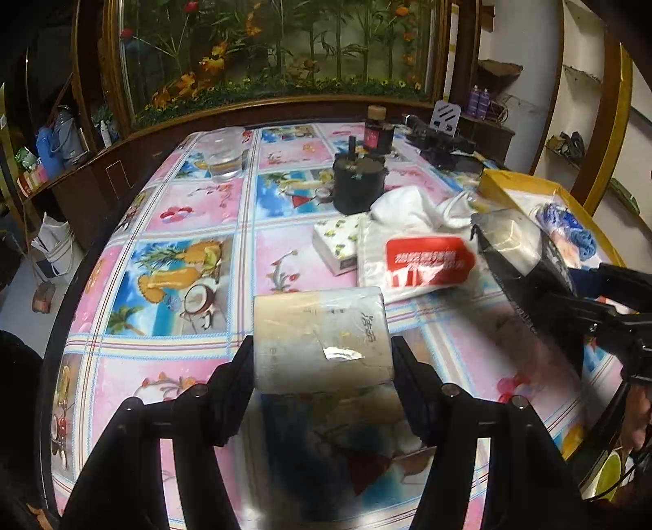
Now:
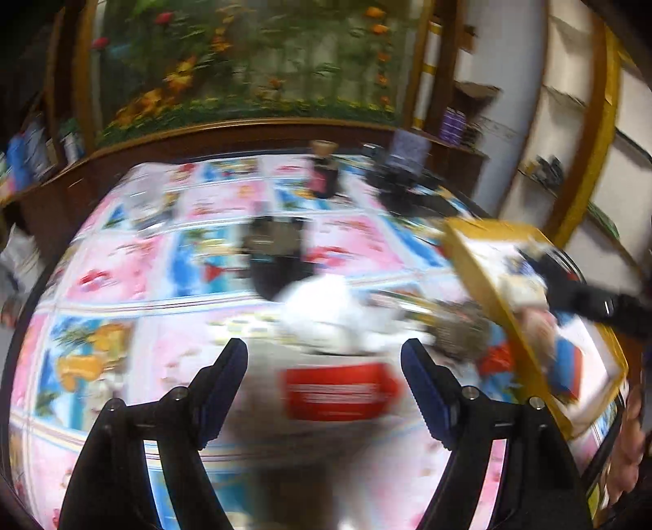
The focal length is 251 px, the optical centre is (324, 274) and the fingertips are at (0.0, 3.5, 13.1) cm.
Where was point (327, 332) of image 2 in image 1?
[416, 221]
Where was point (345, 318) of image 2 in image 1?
[428, 209]
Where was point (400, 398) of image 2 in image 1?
[475, 269]
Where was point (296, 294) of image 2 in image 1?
[389, 195]
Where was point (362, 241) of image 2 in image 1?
[417, 183]
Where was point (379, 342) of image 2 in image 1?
[456, 225]
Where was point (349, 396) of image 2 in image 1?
[439, 262]
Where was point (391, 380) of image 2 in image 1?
[469, 253]
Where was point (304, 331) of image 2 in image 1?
[399, 219]
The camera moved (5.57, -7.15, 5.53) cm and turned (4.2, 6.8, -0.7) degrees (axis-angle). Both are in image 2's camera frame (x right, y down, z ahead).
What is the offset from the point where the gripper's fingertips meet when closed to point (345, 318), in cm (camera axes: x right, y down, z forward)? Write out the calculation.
Match in image 1: (428, 209)
Lens distortion: too large to triangulate
Depth ~ 16.3 cm
Right of the camera = (x - centre x) * depth / focal length = (345 - 324) * 16.3 / 251 = 1.4 cm
Down from the camera = (y - centre y) * depth / focal length = (318 - 274) * 16.3 / 251 = 2.9 cm
From the fingertips = (right, down, depth) - fingertips = (1.4, 2.9, 16.3) - (0.0, 3.5, 13.1) = (1.4, -0.6, 3.2) cm
Would the fingertips close on that exact spot? no
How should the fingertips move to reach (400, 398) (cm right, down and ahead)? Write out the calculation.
Match in image 1: (475, 269)
Lens distortion: too large to triangulate
Depth ~ 14.9 cm
Right of the camera ~ 5.1 cm
Down from the camera ~ 8.3 cm
From the fingertips = (right, down, depth) - fingertips = (5.1, 8.3, 14.9) - (0.0, 3.5, 13.1) = (5.1, 4.8, 1.8) cm
Would the fingertips close on that exact spot? no
